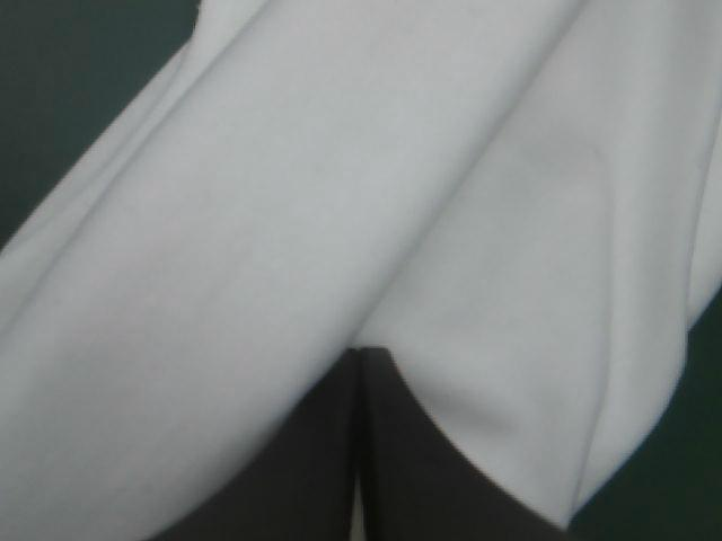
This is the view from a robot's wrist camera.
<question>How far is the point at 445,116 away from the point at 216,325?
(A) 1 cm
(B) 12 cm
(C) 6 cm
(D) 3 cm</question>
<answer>(C)</answer>
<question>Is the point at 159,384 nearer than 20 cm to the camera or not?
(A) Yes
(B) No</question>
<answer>(A)</answer>
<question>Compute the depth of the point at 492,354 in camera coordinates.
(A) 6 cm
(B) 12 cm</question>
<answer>(B)</answer>
